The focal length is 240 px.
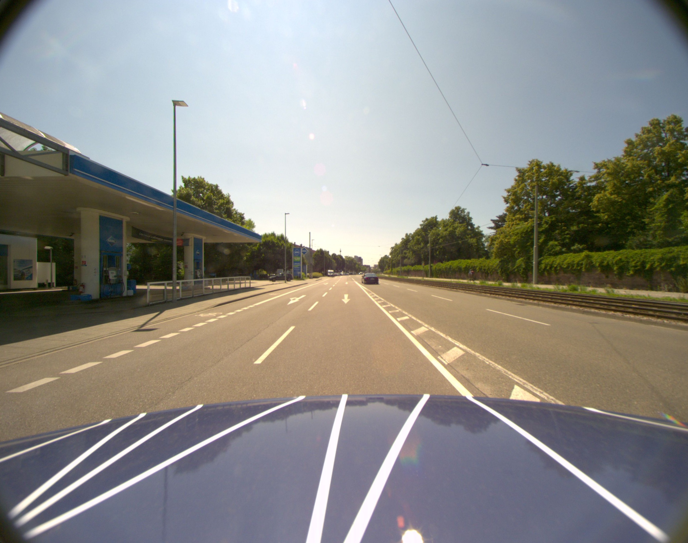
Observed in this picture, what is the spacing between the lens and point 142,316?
961 cm

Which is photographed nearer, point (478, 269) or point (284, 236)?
point (478, 269)

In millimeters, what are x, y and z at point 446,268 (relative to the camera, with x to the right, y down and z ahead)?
(20052, -1015, 48005)

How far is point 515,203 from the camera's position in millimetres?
31629

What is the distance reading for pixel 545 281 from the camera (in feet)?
83.0

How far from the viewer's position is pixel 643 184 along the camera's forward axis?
2192 cm

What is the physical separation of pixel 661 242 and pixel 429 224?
2051 inches

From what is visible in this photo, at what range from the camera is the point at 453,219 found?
56.7m

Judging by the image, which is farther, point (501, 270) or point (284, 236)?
point (284, 236)

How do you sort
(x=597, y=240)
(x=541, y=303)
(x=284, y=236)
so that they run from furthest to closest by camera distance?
(x=284, y=236)
(x=597, y=240)
(x=541, y=303)

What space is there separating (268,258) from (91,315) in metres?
45.4

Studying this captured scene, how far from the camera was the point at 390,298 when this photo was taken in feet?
50.2

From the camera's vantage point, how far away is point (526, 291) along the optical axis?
19615 millimetres

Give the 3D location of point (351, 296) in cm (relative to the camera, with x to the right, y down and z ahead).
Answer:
(42, 151, 1678)

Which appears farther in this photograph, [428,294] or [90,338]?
[428,294]

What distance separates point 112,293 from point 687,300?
1203 inches

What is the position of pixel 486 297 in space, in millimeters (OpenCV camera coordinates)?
(8684, 1420, 14841)

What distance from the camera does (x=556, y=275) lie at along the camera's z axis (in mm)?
23864

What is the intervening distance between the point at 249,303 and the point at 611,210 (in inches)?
1296

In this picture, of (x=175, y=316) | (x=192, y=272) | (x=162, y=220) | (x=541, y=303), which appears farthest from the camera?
(x=192, y=272)

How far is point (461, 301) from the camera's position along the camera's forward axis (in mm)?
13658

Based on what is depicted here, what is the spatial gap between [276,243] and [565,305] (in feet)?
172

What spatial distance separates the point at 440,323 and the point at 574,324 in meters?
4.21
